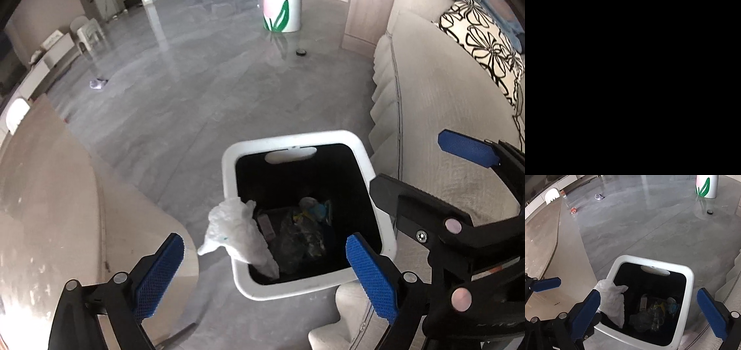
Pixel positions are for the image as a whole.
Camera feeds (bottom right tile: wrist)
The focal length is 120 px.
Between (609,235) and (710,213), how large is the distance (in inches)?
31.19

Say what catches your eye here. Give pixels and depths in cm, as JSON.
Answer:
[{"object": "white flower-print bin", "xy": [707, 182], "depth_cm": 73.1}, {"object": "small black disc", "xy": [710, 212], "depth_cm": 73.0}]

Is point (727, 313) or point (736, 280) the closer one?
point (727, 313)

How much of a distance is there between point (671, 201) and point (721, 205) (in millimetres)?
487

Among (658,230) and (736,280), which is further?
(658,230)

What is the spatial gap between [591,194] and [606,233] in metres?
1.123

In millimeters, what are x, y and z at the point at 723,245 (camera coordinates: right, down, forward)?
(537, -100, 556)

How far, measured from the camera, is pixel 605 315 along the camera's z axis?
0.886 feet

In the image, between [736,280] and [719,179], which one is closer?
[736,280]

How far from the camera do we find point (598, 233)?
88.2 centimetres

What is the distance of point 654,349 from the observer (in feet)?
0.591

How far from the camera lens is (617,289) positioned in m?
0.303

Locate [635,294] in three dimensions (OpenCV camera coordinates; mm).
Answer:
(7, 126, 458)

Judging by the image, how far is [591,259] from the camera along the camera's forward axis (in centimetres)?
74.6

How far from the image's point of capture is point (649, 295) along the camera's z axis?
49.9 centimetres

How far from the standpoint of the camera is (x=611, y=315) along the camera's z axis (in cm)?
27.9

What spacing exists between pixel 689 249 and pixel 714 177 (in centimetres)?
79.7

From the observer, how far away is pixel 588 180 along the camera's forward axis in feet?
7.438
